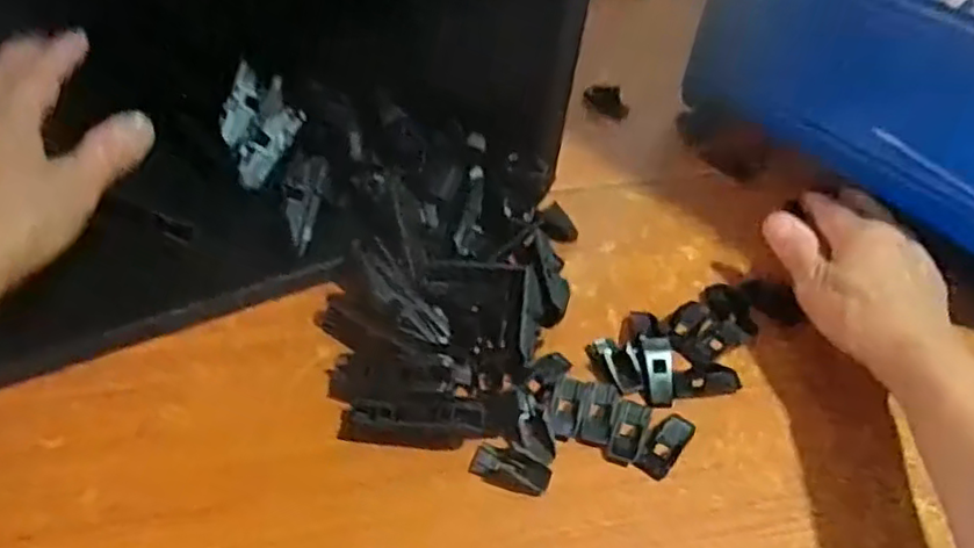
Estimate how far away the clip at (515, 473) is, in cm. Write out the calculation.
Endpoints: (474, 454), (549, 483)
Actual span: about 4.3 cm
Span in pixels = sqrt((549 - 474)^2 + (483 - 454)^2) = 80 px
Focal length: about 750 px
Distance from the camera = focal length * actual span / span in pixels = 750 * 4.3 / 80 = 40.3 cm
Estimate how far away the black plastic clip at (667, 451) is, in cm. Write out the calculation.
Endpoints: (682, 417), (645, 474)
Actual span: about 3.8 cm
Span in pixels = sqrt((682 - 645)^2 + (474 - 417)^2) = 68 px
Distance from the camera = focal length * actual span / span in pixels = 750 * 3.8 / 68 = 41.9 cm
